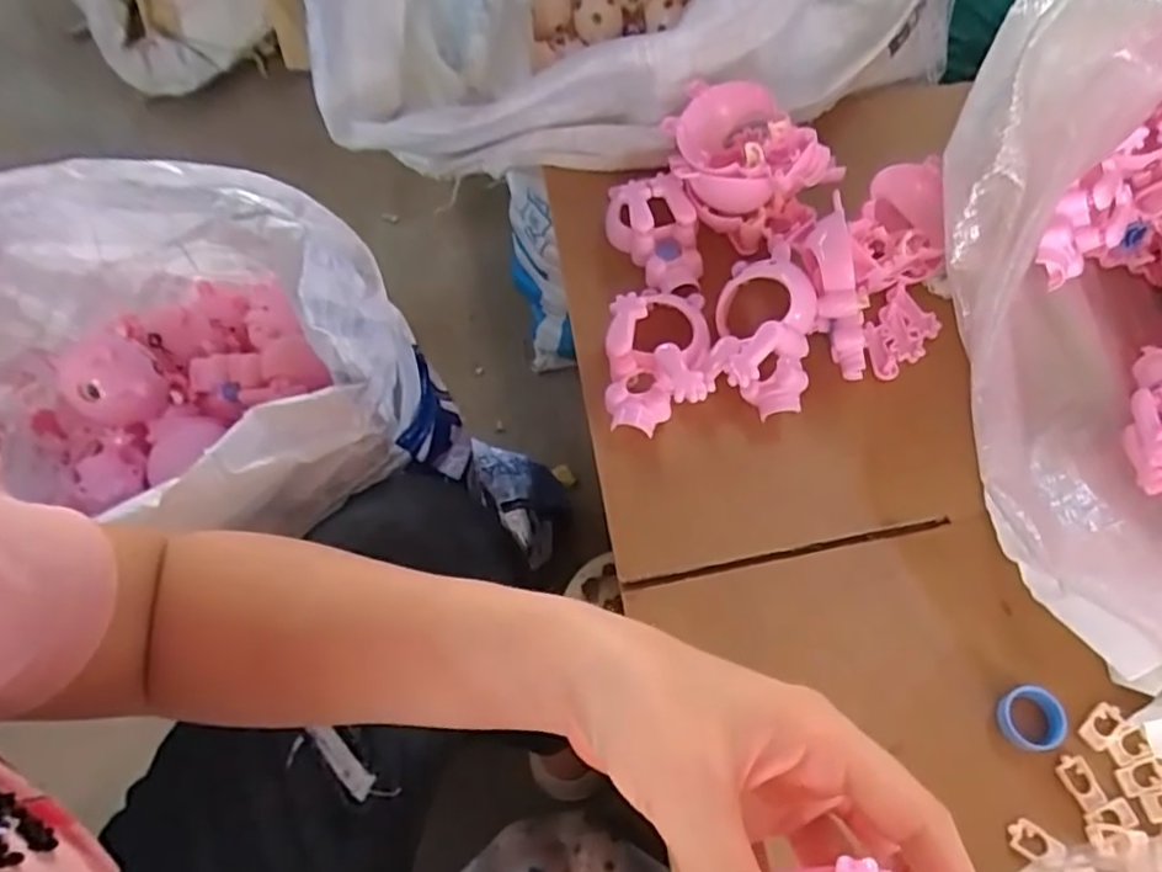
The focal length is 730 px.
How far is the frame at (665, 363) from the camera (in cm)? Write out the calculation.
Edges: (648, 290), (648, 436)
Real size ≈ 8.3 cm
Size in pixels = 436 - 290 = 146 px
Depth = focal length · real size / size in pixels = 730 · 8.3 / 146 = 41.5 cm
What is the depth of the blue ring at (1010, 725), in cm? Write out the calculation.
Edges: (995, 718), (1068, 718)
Real size ≈ 3.3 cm
Size in pixels = 1068 - 995 = 73 px
Depth = focal length · real size / size in pixels = 730 · 3.3 / 73 = 33.0 cm
